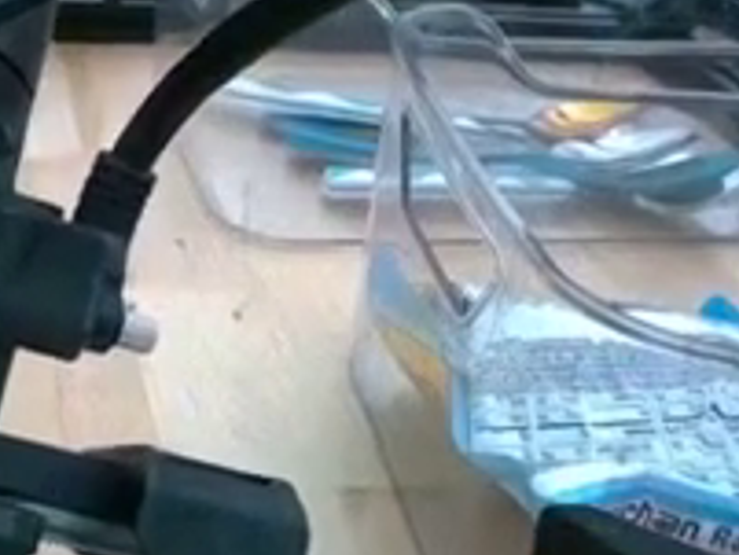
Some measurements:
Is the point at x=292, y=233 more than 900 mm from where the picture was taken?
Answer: No.
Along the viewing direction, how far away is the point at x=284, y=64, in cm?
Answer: 56.9 cm, roughly.
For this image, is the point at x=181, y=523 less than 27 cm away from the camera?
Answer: Yes.
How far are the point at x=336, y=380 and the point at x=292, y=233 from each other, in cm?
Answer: 8.6 cm or so.
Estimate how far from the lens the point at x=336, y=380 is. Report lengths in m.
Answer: Looks like 0.381 m.
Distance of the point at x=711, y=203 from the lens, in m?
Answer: Its depth is about 0.522 m.
